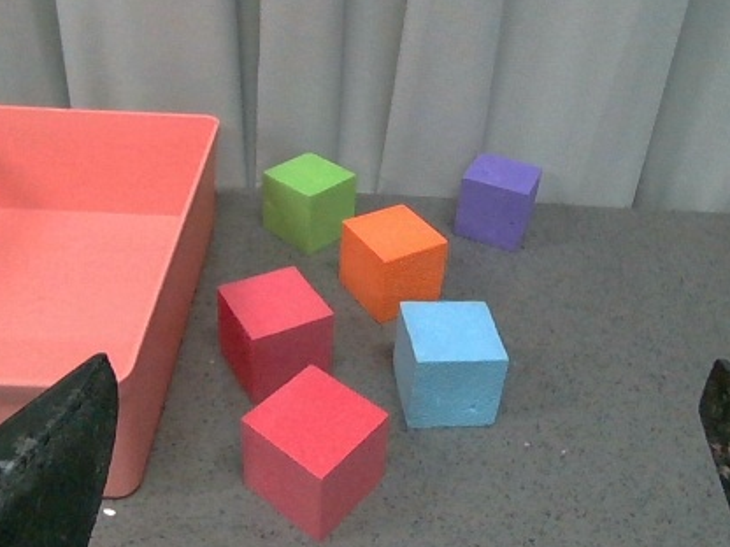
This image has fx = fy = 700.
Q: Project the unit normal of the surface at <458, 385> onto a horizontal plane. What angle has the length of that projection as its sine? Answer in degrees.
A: 89°.
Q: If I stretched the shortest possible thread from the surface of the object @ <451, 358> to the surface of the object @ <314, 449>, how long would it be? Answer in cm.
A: 4.6 cm.
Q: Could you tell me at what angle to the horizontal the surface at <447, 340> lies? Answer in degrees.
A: 2°.
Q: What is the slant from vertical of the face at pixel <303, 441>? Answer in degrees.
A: 88°.
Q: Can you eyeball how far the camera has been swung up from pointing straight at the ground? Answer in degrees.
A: 55°.
